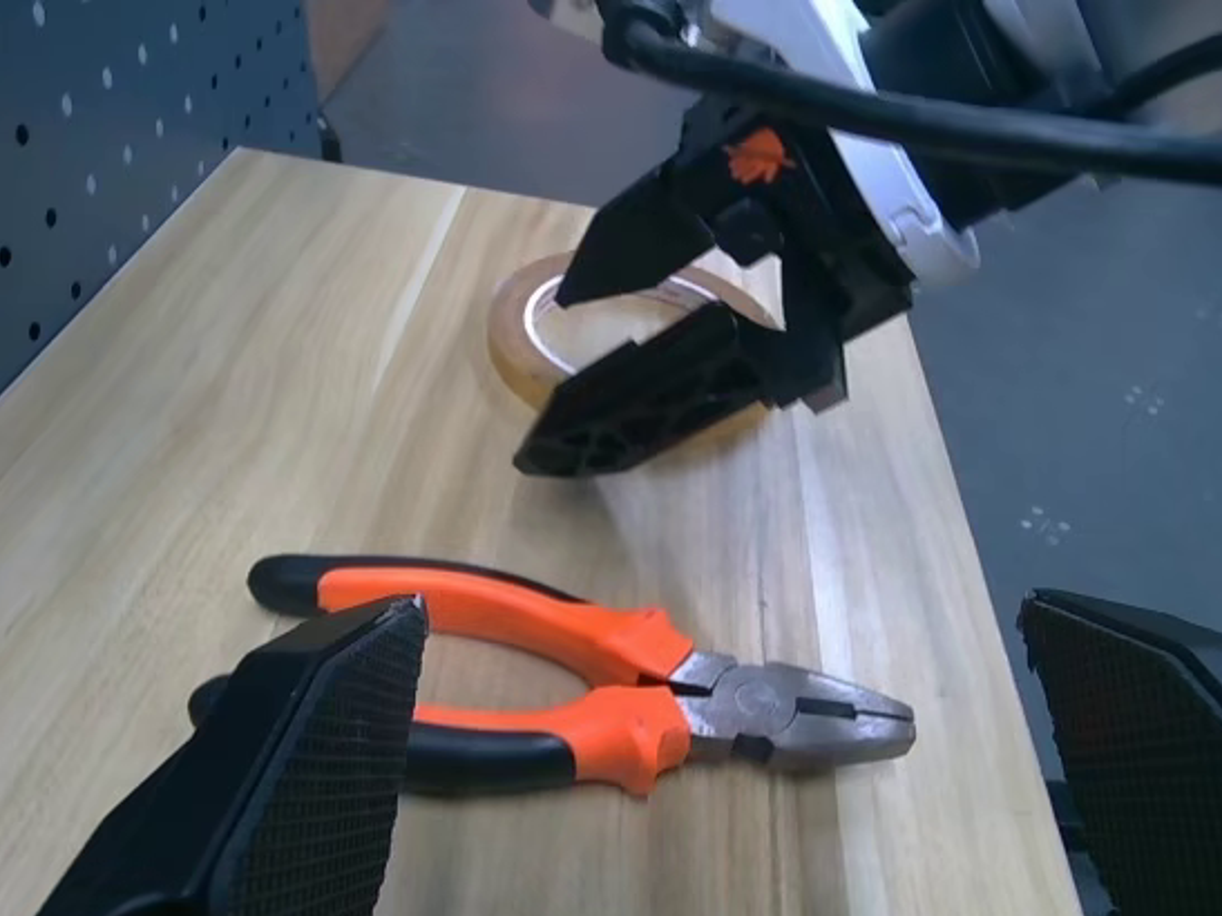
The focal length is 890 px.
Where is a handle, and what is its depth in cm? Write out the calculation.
Position in the image: (608, 646)
Endpoints: (260, 562), (682, 659)
Span in the image = √((682 − 260)² + (659 − 562)²) = 433 px
True span ≈ 10.7 cm
Distance from the camera = focal length × true span / span in the image = 890 × 10.7 / 433 = 22.0 cm
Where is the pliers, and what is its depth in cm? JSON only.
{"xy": [664, 704], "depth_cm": 20.3}
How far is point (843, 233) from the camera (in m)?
0.17
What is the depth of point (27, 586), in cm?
21.1
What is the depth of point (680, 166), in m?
0.18
